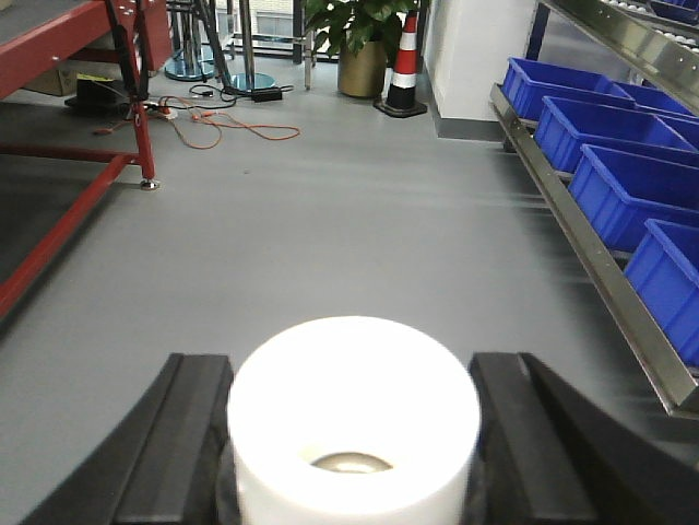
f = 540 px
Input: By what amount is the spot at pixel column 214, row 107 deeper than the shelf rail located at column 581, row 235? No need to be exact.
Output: 138 cm
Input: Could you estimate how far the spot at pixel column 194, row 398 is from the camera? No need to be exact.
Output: 10 cm
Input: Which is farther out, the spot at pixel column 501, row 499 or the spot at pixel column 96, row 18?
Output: the spot at pixel column 96, row 18
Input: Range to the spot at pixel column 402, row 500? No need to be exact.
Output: 8 cm
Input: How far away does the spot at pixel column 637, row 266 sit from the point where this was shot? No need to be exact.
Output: 137 cm
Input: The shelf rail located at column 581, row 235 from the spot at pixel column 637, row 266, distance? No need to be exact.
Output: 27 cm
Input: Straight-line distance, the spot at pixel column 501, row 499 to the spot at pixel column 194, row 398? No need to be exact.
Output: 6 cm
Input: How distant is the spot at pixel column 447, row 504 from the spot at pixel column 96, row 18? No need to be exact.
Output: 197 cm
